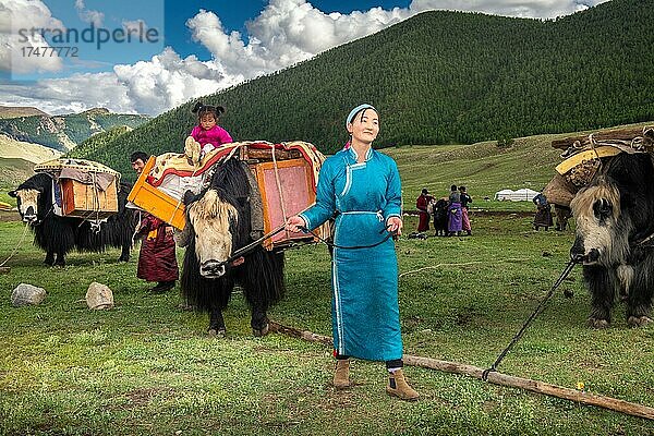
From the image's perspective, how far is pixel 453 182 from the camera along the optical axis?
46.8 m

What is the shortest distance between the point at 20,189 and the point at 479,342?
8273mm

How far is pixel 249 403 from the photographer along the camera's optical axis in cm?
340

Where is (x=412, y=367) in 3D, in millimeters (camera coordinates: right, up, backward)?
(546, -956, -4078)

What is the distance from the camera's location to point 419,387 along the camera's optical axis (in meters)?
3.68

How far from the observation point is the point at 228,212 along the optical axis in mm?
4855

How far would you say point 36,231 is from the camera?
10.7 metres

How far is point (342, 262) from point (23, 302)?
4630mm

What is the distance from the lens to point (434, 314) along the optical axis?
237 inches

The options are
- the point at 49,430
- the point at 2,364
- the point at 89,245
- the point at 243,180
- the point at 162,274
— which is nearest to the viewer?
the point at 49,430

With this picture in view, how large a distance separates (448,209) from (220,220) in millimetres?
11500

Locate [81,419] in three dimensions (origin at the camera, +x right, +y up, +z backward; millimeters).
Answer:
(-1235, -1011, -3213)

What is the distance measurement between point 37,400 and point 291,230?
65.5 inches

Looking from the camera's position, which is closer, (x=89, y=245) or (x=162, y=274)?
(x=162, y=274)

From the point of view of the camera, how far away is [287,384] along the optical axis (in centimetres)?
375

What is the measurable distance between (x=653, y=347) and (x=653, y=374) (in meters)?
0.75

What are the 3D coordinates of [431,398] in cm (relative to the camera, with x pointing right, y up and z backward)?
(57, -98, -348)

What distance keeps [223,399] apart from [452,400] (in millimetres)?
1230

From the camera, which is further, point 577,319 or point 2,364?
point 577,319

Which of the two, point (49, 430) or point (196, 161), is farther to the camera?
point (196, 161)

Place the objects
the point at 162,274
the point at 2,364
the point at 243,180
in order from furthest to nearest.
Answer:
the point at 162,274, the point at 243,180, the point at 2,364

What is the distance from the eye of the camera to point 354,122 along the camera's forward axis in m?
3.60

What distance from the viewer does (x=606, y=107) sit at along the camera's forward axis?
239 ft
